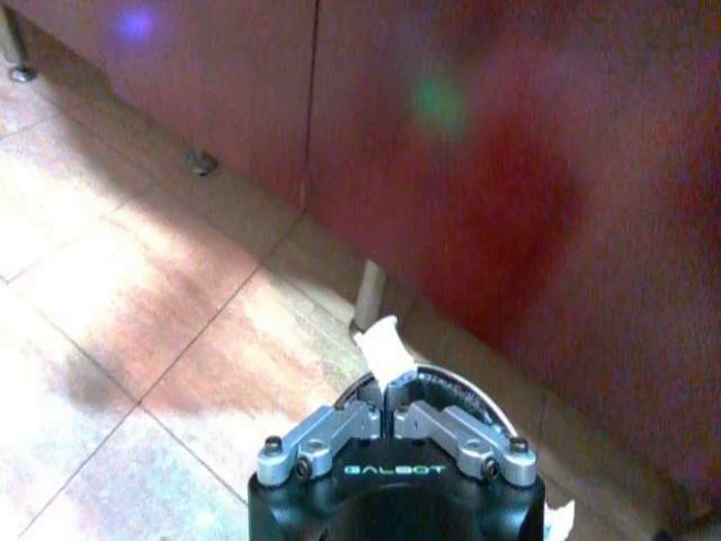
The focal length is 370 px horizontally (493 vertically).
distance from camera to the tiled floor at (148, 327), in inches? Roughly 26.6 in from the viewpoint.
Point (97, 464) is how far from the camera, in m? 0.550 m from the camera.
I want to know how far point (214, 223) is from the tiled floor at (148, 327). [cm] roughly 23.3 cm
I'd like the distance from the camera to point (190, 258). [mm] Its depth is about 773 mm.
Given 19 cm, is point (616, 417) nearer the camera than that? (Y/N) N
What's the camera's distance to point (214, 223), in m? Close to 0.833 m.
